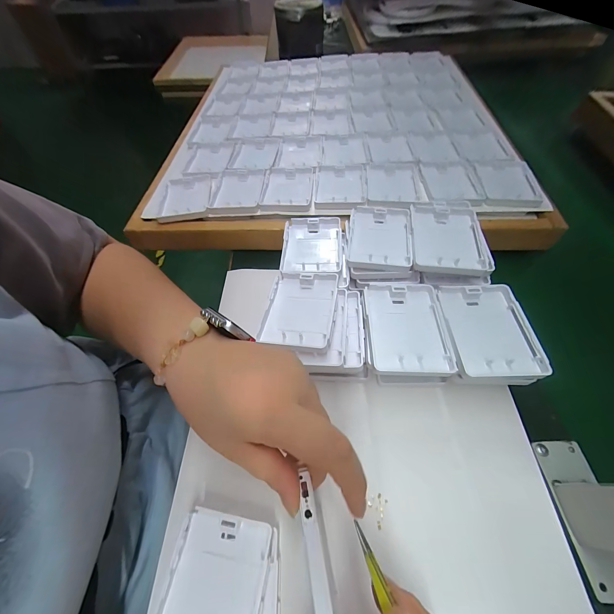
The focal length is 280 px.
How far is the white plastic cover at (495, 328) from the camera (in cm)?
23.9
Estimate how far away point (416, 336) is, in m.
0.24
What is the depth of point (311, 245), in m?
0.31
